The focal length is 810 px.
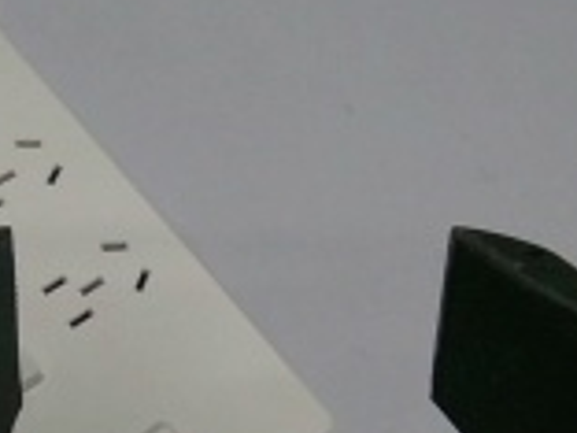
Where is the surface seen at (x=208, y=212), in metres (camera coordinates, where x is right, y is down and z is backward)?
(-0.029, -0.001, -0.285)

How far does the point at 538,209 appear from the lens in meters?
0.347

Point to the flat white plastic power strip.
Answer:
(31, 257)

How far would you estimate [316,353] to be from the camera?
0.889 ft

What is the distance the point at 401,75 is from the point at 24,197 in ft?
0.611

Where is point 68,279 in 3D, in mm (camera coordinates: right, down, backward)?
(-64, 18, -225)

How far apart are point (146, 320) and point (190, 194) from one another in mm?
70

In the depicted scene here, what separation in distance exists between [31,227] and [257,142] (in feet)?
0.351

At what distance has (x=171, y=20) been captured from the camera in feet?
1.077

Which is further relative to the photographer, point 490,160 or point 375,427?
point 490,160

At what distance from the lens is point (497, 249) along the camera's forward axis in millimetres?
100

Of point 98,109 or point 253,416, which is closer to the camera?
point 253,416

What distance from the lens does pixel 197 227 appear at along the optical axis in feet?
0.919

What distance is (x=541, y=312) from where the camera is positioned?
90 millimetres

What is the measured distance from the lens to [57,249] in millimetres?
229

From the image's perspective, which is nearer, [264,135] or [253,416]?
[253,416]

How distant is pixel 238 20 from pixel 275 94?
0.039m

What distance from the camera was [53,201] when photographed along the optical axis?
0.777 feet
